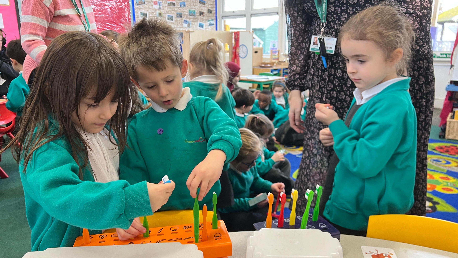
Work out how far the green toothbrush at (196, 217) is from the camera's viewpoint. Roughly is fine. 875 mm
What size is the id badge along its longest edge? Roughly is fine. 86 mm
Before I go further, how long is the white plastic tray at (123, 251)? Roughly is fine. 354 mm
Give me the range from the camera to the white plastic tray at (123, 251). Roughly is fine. 821 mm
